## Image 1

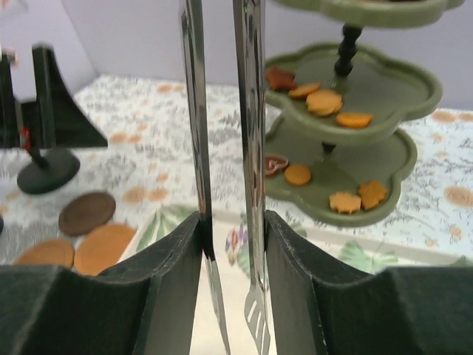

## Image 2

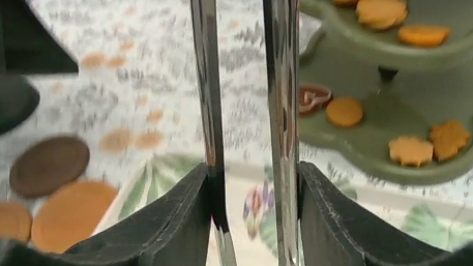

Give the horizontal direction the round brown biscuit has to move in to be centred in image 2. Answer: right
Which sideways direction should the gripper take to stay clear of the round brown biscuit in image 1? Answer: right
